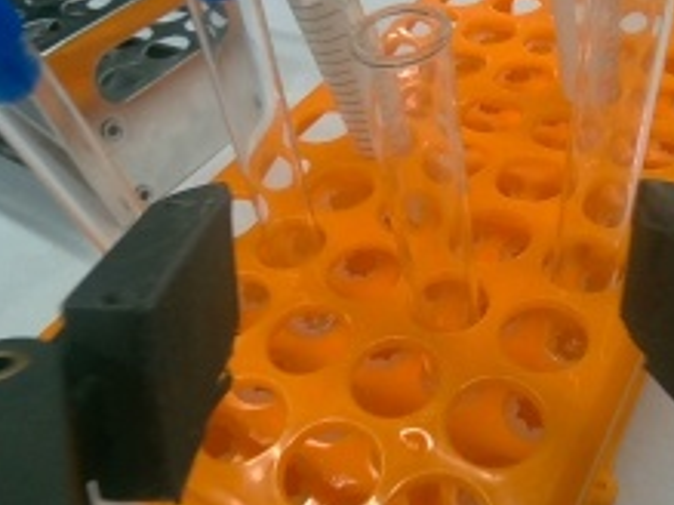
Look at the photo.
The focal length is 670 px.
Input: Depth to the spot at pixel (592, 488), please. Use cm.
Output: 12.9 cm
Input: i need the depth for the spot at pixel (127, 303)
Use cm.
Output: 7.1 cm
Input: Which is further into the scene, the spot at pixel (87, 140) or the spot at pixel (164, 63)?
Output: The spot at pixel (164, 63)
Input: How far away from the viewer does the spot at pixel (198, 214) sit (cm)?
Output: 9.0 cm
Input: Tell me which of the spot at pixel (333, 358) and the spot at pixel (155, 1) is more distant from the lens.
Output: The spot at pixel (155, 1)
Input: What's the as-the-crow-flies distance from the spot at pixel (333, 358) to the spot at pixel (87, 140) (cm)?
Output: 6.8 cm
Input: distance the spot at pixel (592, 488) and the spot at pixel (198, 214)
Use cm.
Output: 9.4 cm
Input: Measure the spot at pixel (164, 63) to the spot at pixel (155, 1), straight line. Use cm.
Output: 2.5 cm
